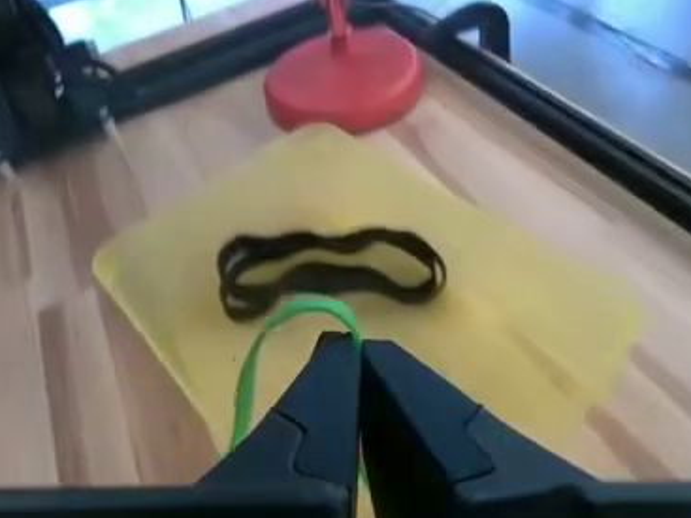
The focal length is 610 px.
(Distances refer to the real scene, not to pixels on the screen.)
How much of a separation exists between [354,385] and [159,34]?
0.734 metres

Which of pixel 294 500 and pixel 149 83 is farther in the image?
pixel 149 83

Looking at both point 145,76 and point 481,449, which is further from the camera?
point 145,76

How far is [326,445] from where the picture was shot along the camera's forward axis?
0.066 metres

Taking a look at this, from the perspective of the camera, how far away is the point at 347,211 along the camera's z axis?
437 mm

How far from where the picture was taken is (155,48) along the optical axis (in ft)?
2.276

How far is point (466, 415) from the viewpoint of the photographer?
7.5 centimetres

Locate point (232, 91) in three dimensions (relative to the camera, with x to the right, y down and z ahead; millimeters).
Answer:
(-113, -168, 605)

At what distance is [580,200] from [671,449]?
0.181 metres

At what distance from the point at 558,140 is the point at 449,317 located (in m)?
0.192

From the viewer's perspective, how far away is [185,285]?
416 mm

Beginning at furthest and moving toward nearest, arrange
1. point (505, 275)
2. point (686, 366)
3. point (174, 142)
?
1. point (174, 142)
2. point (505, 275)
3. point (686, 366)

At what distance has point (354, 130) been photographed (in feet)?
1.702

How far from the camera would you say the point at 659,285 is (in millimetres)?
369

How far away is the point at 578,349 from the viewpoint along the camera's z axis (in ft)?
1.132

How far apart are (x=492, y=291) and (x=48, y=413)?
0.281 metres

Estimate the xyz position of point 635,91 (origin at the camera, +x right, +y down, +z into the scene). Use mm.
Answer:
(928, -539, 2010)
